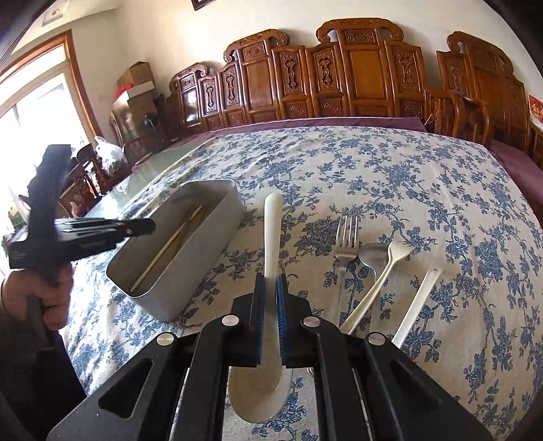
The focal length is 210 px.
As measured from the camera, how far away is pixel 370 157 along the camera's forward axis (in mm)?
365

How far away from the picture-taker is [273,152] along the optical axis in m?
0.490

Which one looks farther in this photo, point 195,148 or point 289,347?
point 195,148

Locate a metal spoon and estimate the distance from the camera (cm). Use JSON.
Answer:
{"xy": [371, 255], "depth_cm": 20.7}

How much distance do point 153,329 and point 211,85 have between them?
1724 millimetres

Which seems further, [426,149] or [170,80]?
[170,80]

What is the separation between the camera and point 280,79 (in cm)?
109.0

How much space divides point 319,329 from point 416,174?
1.158 ft

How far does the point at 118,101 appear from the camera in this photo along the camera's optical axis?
1.344 metres

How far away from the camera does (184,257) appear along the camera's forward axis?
0.207 metres

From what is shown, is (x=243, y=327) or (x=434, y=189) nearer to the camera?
(x=243, y=327)

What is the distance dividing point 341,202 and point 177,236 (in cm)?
26.0

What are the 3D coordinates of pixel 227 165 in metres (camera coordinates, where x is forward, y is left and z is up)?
(0.492, 0.105, 0.156)

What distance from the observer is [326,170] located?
1.186 feet

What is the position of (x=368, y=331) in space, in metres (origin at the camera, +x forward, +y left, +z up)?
(0.149, -0.084, -0.088)

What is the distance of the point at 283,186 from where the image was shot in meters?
0.349

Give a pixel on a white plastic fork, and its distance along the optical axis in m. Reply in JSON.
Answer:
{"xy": [385, 273], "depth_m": 0.167}

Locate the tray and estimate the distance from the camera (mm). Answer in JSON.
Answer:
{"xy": [204, 244], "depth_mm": 234}

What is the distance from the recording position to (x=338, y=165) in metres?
0.366

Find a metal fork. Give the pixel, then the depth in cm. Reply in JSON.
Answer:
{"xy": [345, 244], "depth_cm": 22.7}

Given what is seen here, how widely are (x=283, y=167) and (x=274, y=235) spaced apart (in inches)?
12.04

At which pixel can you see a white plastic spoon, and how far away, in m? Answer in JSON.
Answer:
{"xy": [272, 231], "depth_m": 0.134}
